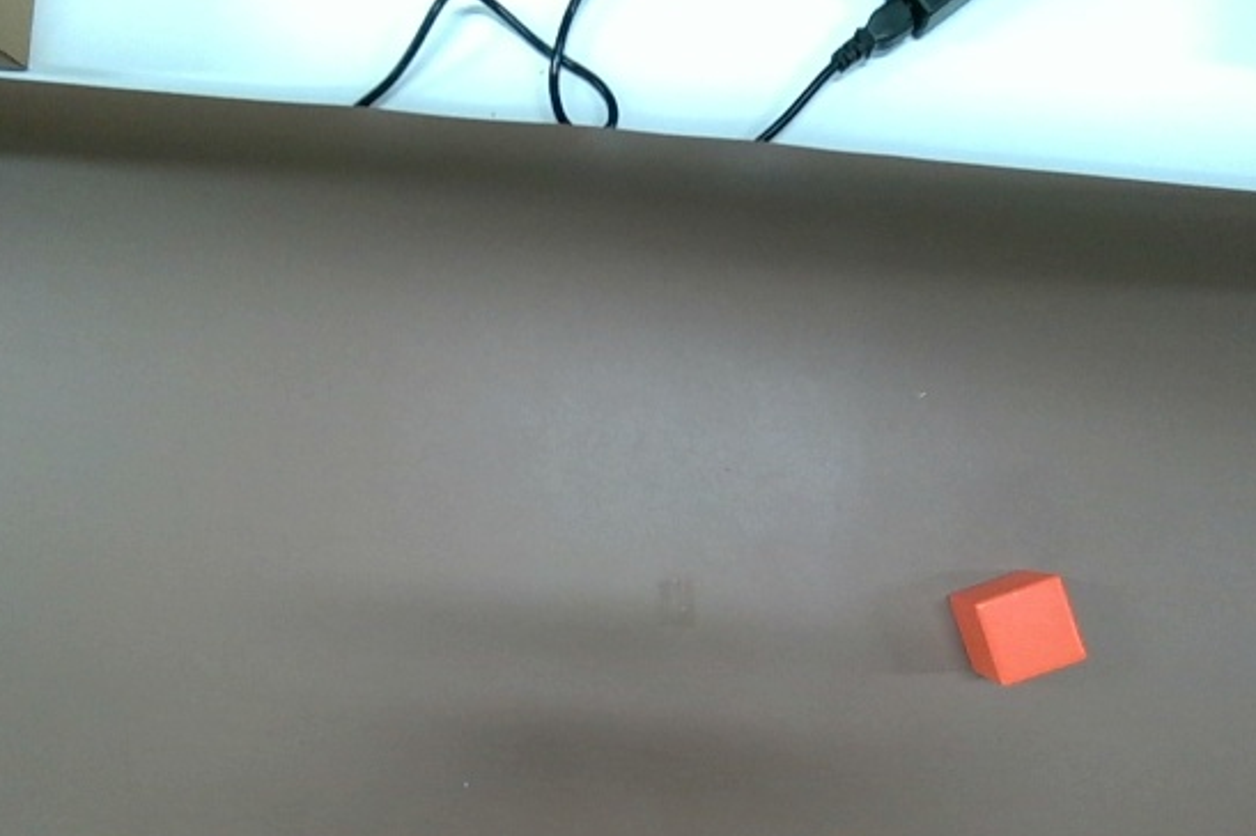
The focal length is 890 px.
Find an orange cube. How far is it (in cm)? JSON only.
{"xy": [1018, 628], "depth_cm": 49.0}
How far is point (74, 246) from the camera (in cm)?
55.4
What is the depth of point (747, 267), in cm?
53.2
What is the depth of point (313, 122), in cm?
54.3
